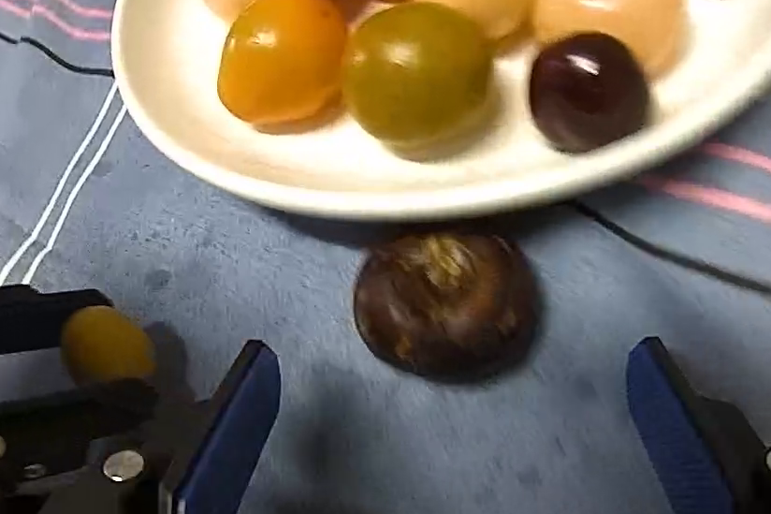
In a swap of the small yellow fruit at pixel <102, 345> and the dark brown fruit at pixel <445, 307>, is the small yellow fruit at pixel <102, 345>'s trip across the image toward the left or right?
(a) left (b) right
(b)
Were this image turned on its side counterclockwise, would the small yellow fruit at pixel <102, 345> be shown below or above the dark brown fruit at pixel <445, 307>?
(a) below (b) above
(a)
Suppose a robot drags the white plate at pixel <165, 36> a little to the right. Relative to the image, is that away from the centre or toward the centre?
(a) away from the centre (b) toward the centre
(b)
